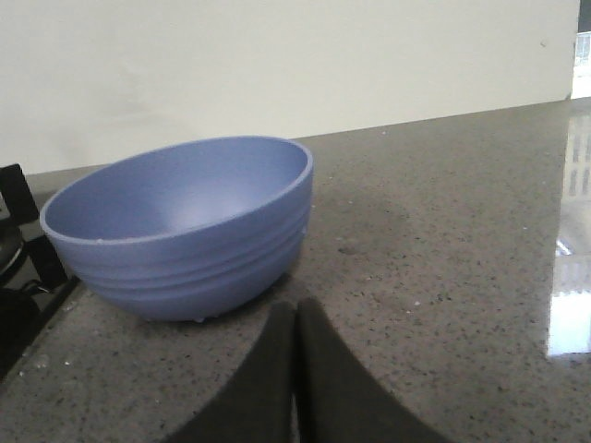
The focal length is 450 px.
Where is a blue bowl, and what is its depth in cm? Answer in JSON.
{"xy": [189, 216], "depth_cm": 32.9}
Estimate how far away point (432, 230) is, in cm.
30.9
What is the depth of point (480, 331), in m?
0.216
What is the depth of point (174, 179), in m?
0.327
